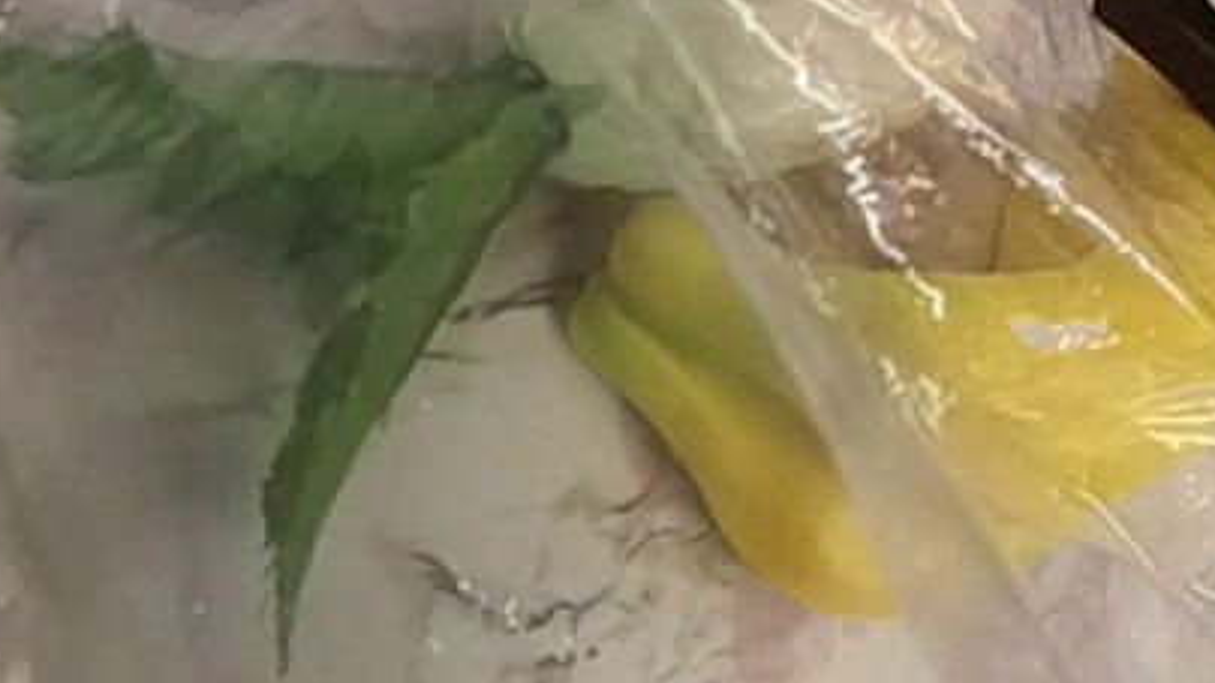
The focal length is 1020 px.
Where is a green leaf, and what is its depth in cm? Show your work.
Position in the image: (476, 185)
Endpoints: (273, 558), (523, 91)
Span in pixels = √((523 - 273)² + (558 - 91)²) = 530 px
Actual span ≈ 6.0 cm
Depth = focal length · actual span / span in pixels = 1020 · 6.0 / 530 = 11.5 cm
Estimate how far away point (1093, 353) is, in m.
0.123
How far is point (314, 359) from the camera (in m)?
0.114
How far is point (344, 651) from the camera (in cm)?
11.5
